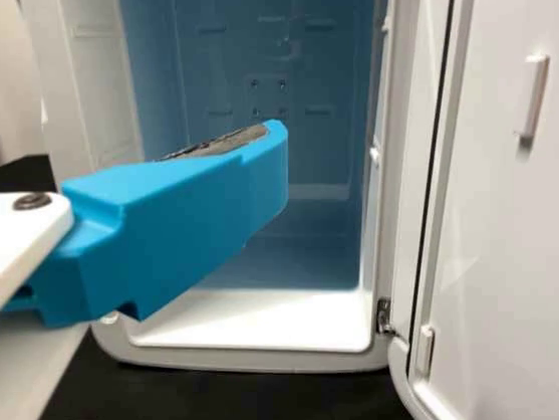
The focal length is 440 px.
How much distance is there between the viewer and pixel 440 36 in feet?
0.79

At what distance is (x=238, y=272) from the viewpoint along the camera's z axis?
1.567 feet

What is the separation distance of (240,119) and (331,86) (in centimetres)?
10.8

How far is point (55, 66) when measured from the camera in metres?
0.30

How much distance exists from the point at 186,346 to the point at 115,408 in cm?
7.0

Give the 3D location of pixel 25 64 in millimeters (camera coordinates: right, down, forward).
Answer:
(-573, -328, 1010)

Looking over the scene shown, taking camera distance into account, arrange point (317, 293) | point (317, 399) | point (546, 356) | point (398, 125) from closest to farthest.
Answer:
point (546, 356), point (398, 125), point (317, 399), point (317, 293)

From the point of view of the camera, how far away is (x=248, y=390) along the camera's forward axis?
0.36 metres

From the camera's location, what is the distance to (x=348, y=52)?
463 millimetres

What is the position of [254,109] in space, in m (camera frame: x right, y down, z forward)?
(-0.028, -0.113, 0.492)

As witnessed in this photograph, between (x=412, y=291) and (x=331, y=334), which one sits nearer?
(x=412, y=291)

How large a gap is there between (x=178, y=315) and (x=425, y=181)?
260 mm

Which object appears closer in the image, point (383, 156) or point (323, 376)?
point (383, 156)

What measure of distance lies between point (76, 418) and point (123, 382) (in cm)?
4.4

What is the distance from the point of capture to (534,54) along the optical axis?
0.635ft

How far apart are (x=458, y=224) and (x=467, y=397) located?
10.9 centimetres

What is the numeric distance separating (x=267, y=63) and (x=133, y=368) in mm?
330

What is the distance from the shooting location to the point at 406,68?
27.2cm

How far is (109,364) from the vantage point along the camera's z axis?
399mm

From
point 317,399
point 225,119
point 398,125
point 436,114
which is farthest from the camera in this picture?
point 225,119

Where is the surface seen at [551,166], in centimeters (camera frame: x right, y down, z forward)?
(12.0, -1.9, 19.4)

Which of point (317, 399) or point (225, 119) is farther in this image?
point (225, 119)

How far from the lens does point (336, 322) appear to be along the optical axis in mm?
393
